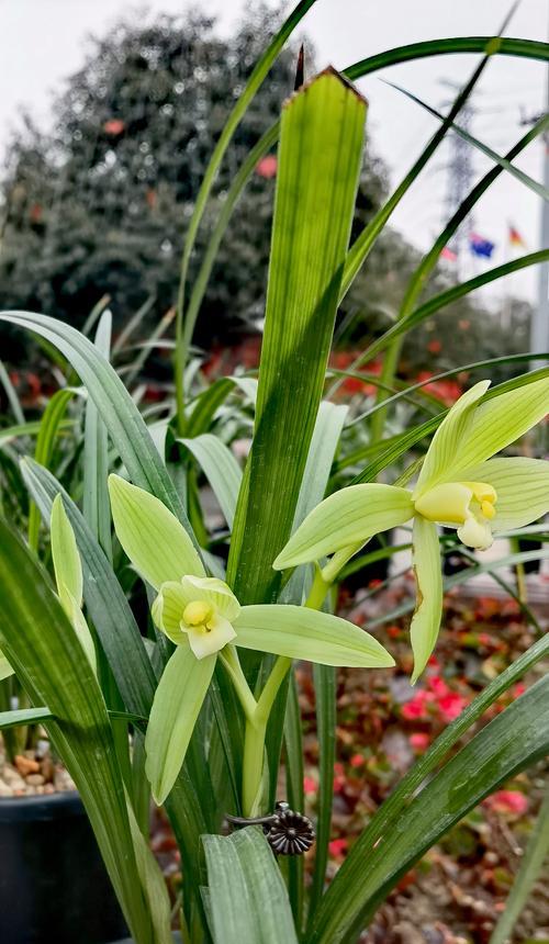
i wonder if the metal snail ornament is wider than 3 centimetres
no
Need the yellow-green petal near x=425, y=594's length. Roughly is fine.
~4 centimetres
Estimate the distance from the camera to the yellow-green petal near x=425, y=594. Roughly is fine.
~25 centimetres
